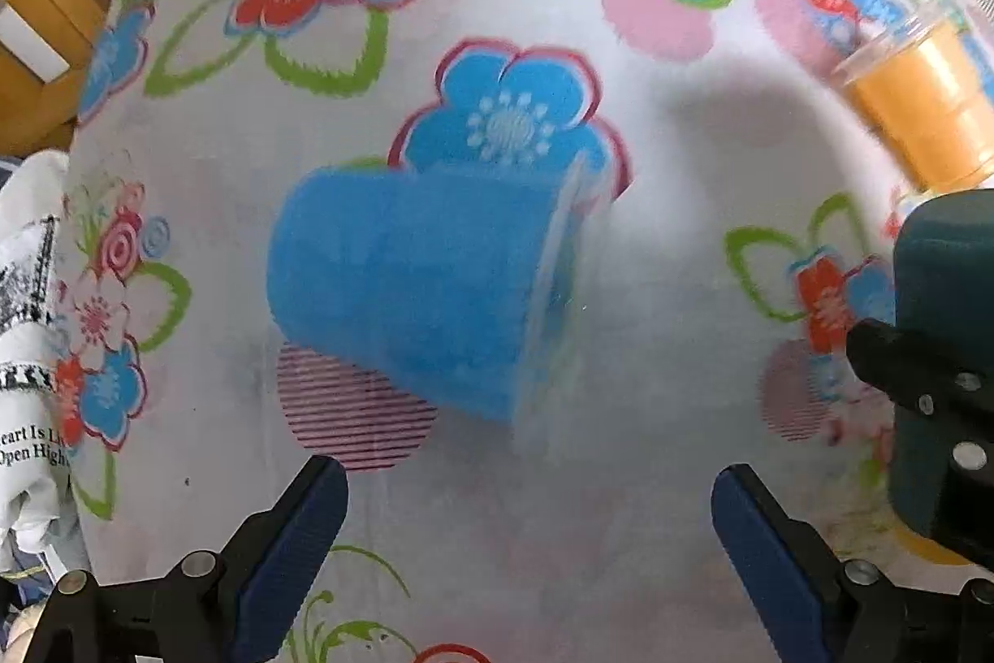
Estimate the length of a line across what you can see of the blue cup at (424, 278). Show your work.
Physical size ~ 5.4 cm
Edges: (423, 173), (426, 400)
Apparent size = sqrt((426 - 423)**2 + (400 - 173)**2) = 227 px
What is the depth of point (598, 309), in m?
0.17
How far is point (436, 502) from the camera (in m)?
0.15
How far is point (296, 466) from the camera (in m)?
0.15
